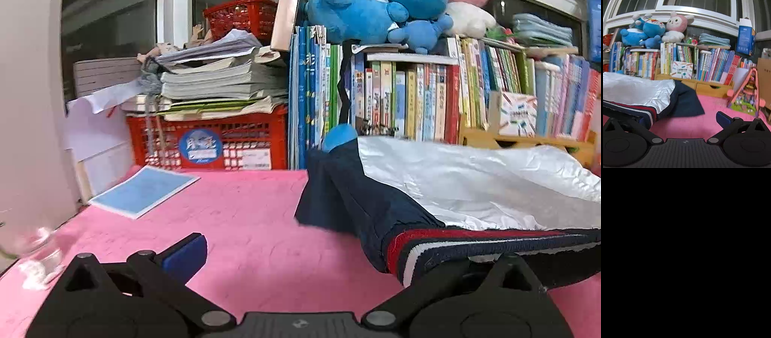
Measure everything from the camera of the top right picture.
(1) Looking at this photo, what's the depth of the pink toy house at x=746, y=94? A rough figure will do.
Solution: Its depth is about 16 inches.
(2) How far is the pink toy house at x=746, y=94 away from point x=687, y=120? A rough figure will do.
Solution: 12 inches or so.
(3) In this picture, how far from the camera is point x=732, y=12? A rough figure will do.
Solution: About 22 inches from the camera.
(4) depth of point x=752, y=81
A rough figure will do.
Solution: 15 inches.
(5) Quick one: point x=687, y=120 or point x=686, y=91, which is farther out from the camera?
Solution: Farther: point x=686, y=91
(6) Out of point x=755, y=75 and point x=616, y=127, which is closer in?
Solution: Pretty sure it's point x=616, y=127.
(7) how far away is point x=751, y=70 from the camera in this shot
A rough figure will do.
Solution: 14 inches from the camera.
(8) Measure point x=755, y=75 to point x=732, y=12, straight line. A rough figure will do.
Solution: I'd say 23 inches.
